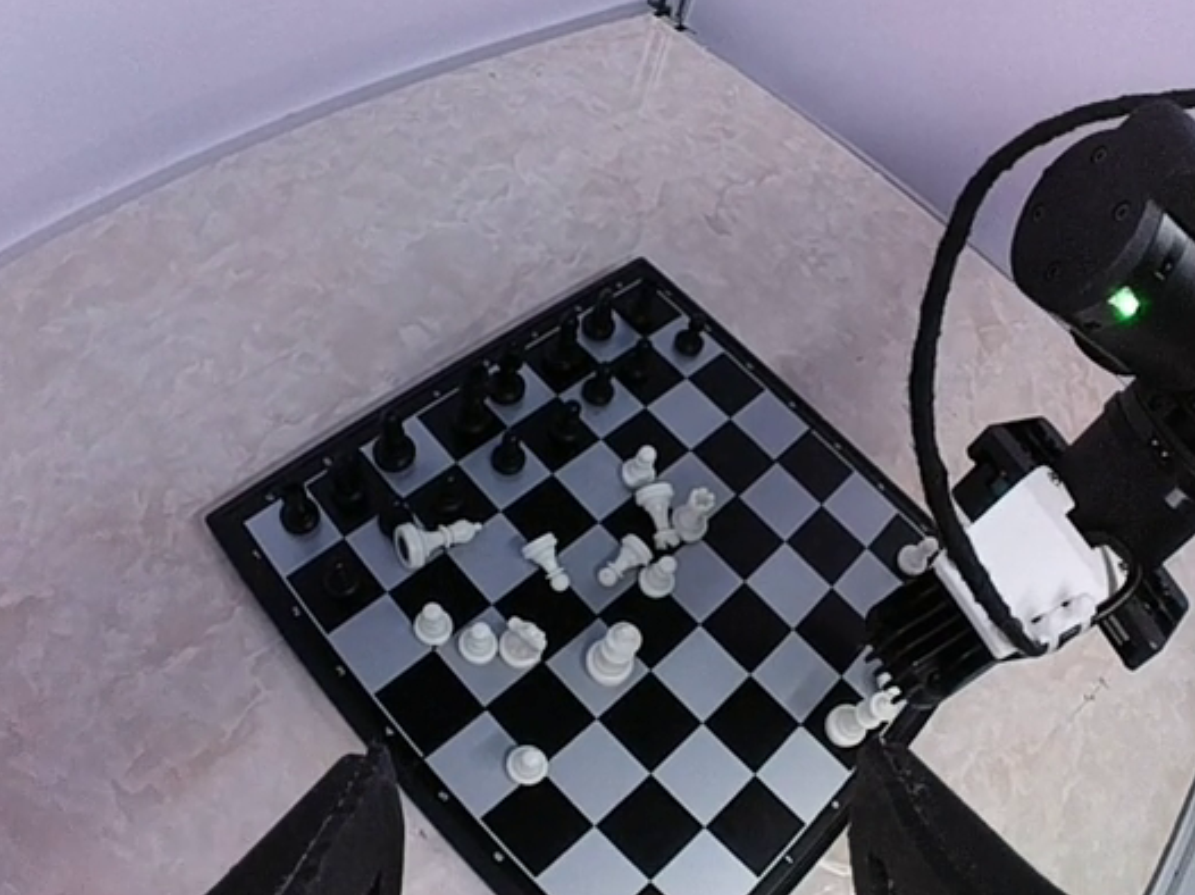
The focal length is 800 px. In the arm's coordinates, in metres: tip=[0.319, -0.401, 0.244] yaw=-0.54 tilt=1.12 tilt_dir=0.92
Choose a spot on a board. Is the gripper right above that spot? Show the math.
Board: at (694, 796)
Going straight down, the gripper lands at: (502, 877)
Error right in the image ≈ 0.076 m
Error up in the image ≈ 0.034 m
Image right, in the arm's axes = (cos(yaw), sin(yaw)) = (cos(-0.54), sin(-0.54)) = (0.858, -0.514)
Image up, in the arm's axes = (-sin(yaw), cos(yaw)) = (0.514, 0.858)
Move = error right * image right + error up * image up = 0.076 * (0.858, -0.514) + 0.034 * (0.514, 0.858) = (0.083, -0.010) m
New position = tip + move = (0.319, -0.401) + (0.083, -0.010) = (0.402, -0.411) m
Length of the move = sqrt(0.083^2 + (-0.010)^2) = 0.084 m
Lined up (within 0.02 m)? 0.084 >= 0.02, so no
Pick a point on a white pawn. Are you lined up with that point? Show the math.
White pawn: at (614, 653)
Going straight down, the gripper lands at: (502, 877)
Error right in the image ≈ 0.039 m
Error up in the image ≈ 0.086 m
Image right, in the arm's axes = (cos(yaw), sin(yaw)) = (cos(-0.54), sin(-0.54)) = (0.858, -0.514)
Image up, in the arm's axes = (-sin(yaw), cos(yaw)) = (0.514, 0.858)
Move = error right * image right + error up * image up = 0.039 * (0.858, -0.514) + 0.086 * (0.514, 0.858) = (0.078, 0.054) m
New position = tip + move = (0.319, -0.401) + (0.078, 0.054) = (0.397, -0.347) m
Length of the move = sqrt(0.078^2 + 0.054^2) = 0.095 m
Lined up (within 0.02 m)? 0.095 >= 0.02, so no
